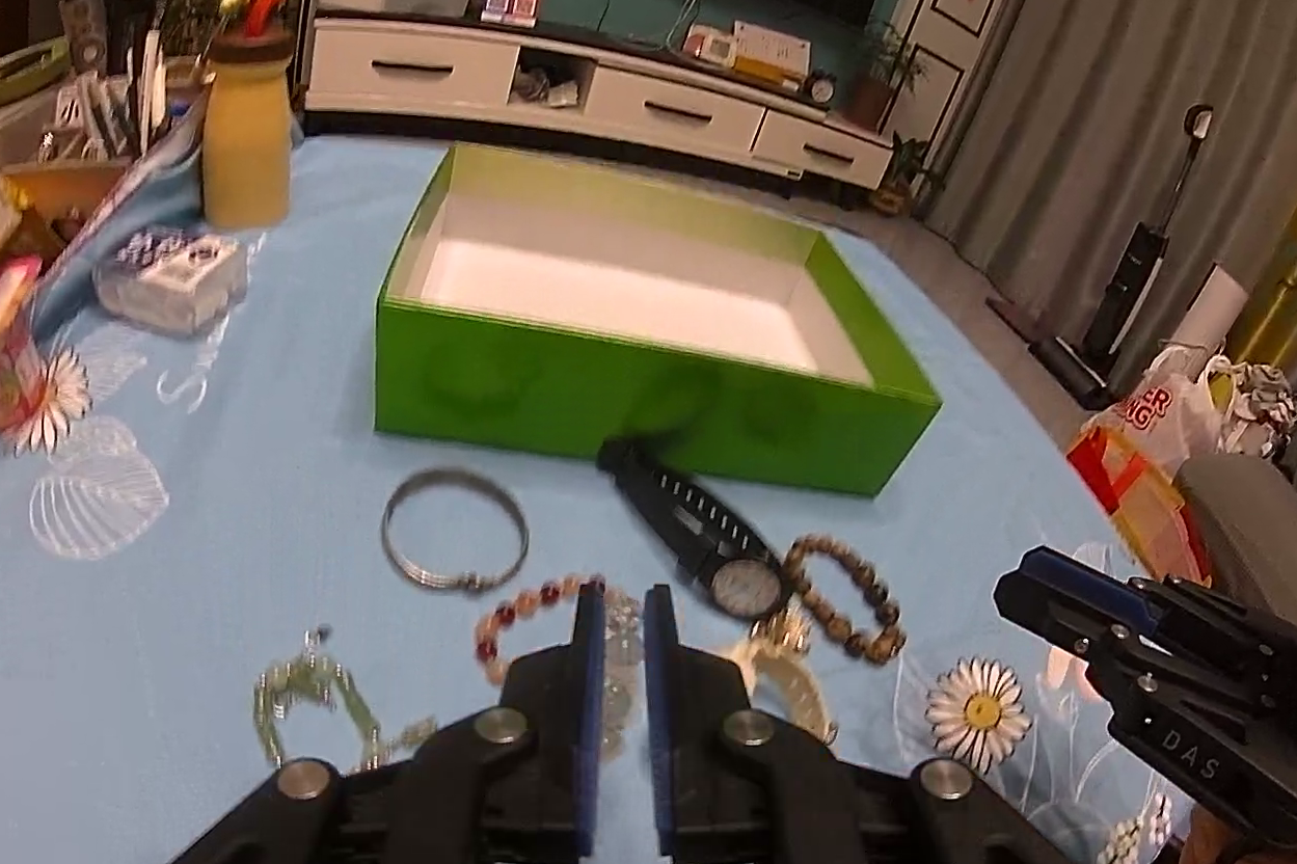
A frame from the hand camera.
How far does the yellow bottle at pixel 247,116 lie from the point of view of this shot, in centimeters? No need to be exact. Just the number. 33
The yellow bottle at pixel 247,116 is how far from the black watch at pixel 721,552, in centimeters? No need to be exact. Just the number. 40
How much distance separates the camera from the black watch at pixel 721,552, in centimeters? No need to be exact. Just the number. 26
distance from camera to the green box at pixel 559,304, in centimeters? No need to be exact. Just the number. 40
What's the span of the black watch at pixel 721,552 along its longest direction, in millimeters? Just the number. 105
